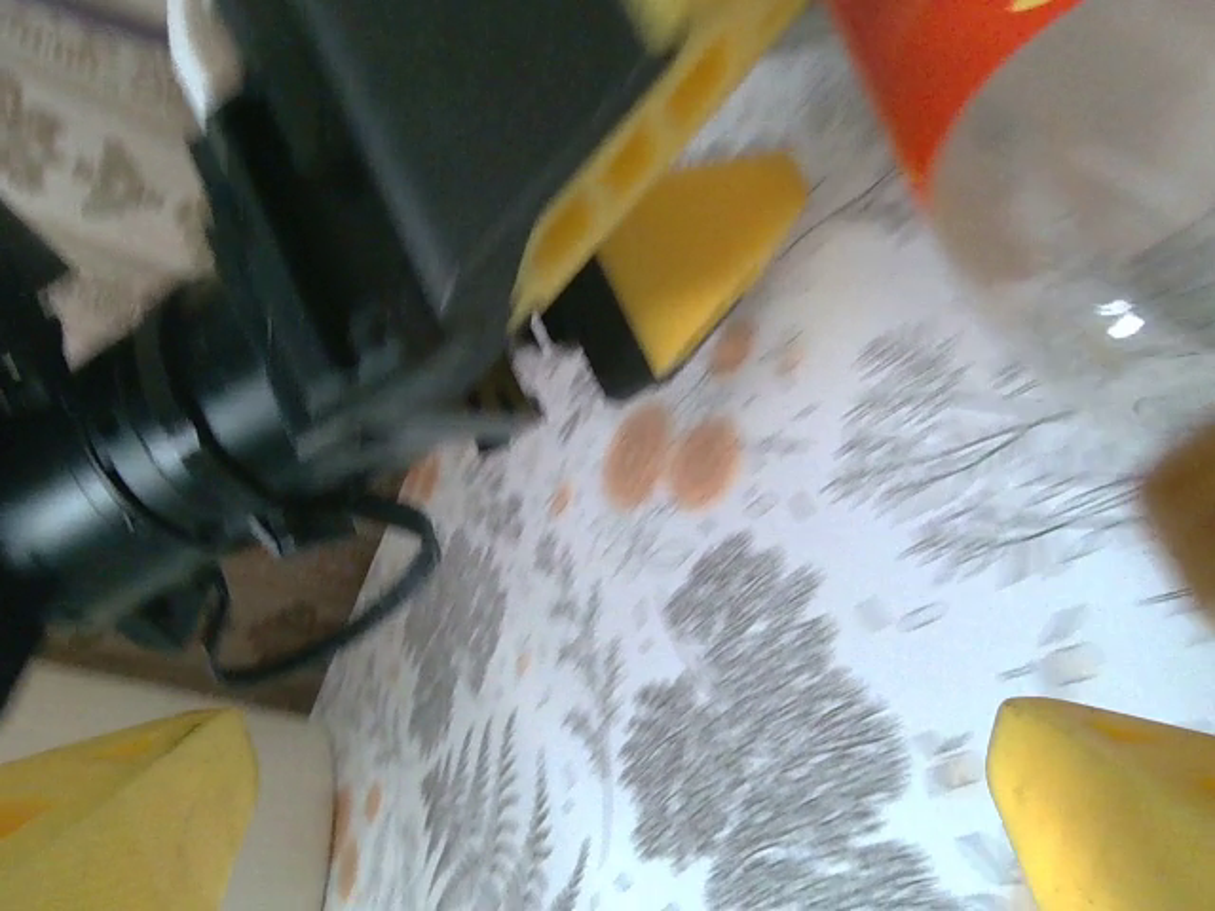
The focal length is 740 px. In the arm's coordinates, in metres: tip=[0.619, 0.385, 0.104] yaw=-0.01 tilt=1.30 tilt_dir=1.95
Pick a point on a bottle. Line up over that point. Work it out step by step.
Bottle: at (1052, 122)
Where the gripper would land: (981, 811)
Offset right in the picture ≈ 0.067 m
Offset up in the picture ≈ 0.126 m
Picture right, in the arm's axes = (cos(yaw), sin(yaw)) = (cos(-0.01), sin(-0.01)) = (1.000, -0.010)
Picture up, in the arm's axes = (-sin(yaw), cos(yaw)) = (0.010, 1.000)
Move = offset right × picture right + offset up × picture up = 0.067 × (1.000, -0.010) + 0.126 × (0.010, 1.000) = (0.068, 0.125) m
Target = tip + move = (0.619, 0.385) + (0.068, 0.125) = (0.687, 0.510) m
Length of the move = √(0.068² + 0.125²) = 0.142 m
Lined up already (within 0.02 m)? 0.142 ≥ 0.02, so no
